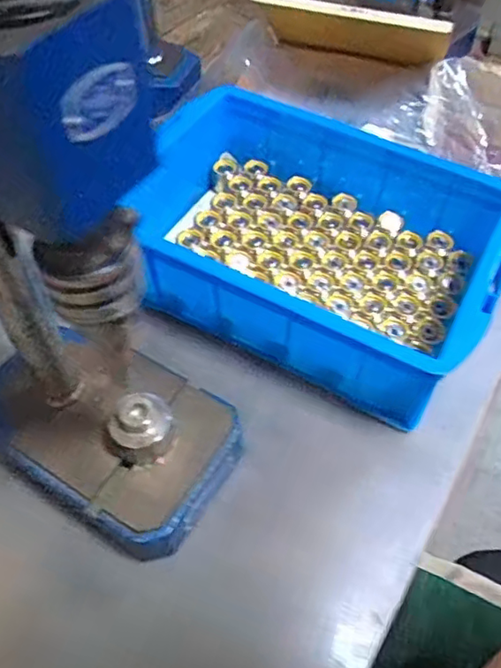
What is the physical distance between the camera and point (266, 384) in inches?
21.17

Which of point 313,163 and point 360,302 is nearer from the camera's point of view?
point 360,302

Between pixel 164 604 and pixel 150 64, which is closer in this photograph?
pixel 164 604

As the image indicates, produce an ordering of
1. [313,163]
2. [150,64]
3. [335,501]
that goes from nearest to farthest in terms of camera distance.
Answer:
[335,501], [313,163], [150,64]

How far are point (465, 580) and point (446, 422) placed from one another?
0.141 m

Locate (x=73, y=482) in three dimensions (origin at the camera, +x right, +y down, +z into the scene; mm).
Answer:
(-132, 111, 454)

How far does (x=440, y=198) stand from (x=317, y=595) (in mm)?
380

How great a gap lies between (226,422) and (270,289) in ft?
0.365

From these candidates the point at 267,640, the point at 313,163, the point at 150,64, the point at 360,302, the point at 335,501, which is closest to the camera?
the point at 267,640

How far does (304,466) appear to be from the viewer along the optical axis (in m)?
0.509

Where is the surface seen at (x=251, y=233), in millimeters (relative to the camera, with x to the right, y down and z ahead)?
(1, -104, 597)

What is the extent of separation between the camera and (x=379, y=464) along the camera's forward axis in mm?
519

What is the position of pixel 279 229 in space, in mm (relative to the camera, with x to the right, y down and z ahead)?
(31, -110, 603)

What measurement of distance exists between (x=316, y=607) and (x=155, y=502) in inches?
5.72

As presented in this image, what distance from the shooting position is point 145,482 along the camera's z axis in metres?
0.446

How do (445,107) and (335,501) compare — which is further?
(445,107)

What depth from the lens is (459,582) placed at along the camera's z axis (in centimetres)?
53.1

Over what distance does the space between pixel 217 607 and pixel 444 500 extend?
20.4 centimetres

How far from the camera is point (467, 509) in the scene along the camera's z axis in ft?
3.583

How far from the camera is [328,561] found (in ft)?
1.533

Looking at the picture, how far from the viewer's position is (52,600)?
0.449 m

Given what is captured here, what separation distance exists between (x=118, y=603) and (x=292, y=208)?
39.8 cm

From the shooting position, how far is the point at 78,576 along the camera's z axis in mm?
459
